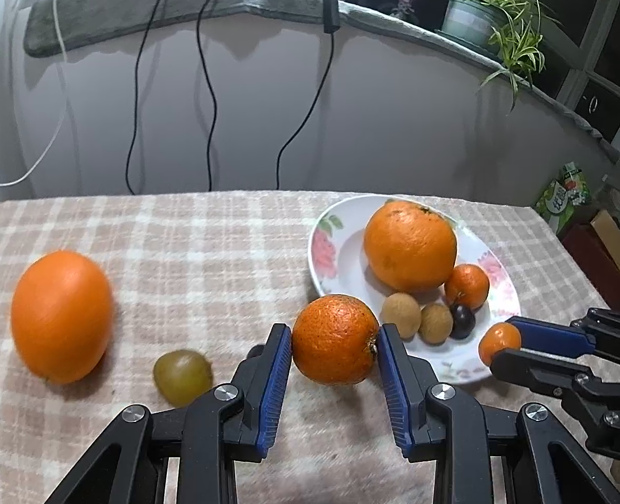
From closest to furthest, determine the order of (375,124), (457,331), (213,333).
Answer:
(213,333), (457,331), (375,124)

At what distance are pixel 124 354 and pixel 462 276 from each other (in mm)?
245

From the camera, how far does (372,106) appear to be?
0.453 meters

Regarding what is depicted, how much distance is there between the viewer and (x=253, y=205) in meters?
0.287

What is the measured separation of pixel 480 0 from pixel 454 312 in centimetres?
56.0

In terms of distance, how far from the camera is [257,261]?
24.1 centimetres

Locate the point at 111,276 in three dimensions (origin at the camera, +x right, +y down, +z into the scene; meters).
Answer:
(-0.145, 0.017, 0.196)

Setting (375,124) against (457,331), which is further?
(375,124)

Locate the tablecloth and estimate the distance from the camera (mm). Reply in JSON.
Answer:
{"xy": [197, 239], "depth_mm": 242}

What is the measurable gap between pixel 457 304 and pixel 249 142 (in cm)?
37.2

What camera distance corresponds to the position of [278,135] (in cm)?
45.6

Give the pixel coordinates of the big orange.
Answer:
(61, 316)

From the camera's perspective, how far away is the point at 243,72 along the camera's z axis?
1.210ft

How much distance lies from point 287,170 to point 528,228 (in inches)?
15.60

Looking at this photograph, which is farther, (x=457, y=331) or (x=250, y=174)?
(x=250, y=174)

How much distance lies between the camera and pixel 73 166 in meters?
0.378

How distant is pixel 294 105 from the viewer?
426mm

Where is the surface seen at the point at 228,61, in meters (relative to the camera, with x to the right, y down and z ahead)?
(-0.112, -0.249, 0.352)

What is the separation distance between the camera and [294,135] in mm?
465
